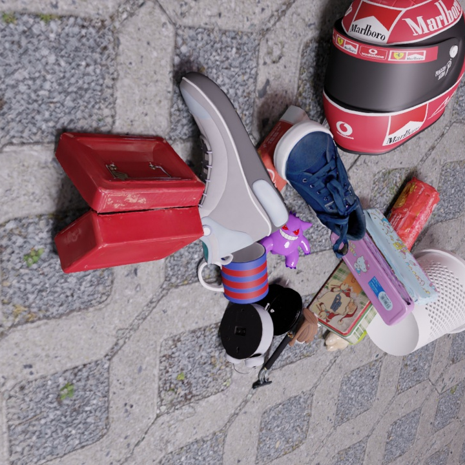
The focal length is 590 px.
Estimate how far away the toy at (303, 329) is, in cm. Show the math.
Endpoints: (308, 308), (291, 346)
True size ~ 7.8 cm
Size in the image = sqrt((308 - 291)**2 + (346 - 308)**2) = 42 px
Distance from the camera = focal length * true size / size in the image = 590 * 7.8 / 42 = 109.6 cm
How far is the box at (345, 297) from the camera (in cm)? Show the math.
Endpoints: (356, 277), (321, 325)
True size ~ 11.7 cm
Size in the image = sqrt((356 - 321)**2 + (325 - 277)**2) = 59 px
Distance from the camera = focal length * true size / size in the image = 590 * 11.7 / 59 = 117.0 cm
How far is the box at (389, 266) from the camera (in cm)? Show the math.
Endpoints: (364, 210), (430, 302)
True size ~ 21.0 cm
Size in the image = sqrt((430 - 364)**2 + (302 - 210)**2) = 113 px
Distance from the camera = focal length * true size / size in the image = 590 * 21.0 / 113 = 109.6 cm
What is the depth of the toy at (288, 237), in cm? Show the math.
Endpoints: (308, 222), (278, 254)
True size ~ 7.6 cm
Size in the image = sqrt((308 - 278)**2 + (254 - 222)**2) = 44 px
Distance from the camera = focal length * true size / size in the image = 590 * 7.6 / 44 = 101.9 cm
